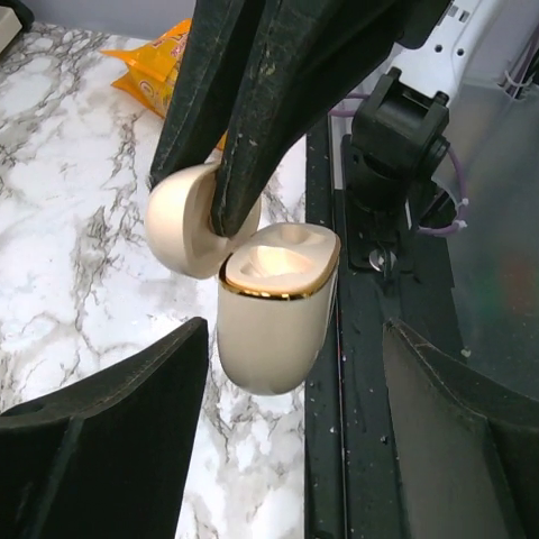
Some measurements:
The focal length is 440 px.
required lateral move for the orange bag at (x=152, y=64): Left
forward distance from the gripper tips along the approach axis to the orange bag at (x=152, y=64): 39.7 centimeters
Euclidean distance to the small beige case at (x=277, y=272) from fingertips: 5.8 centimeters
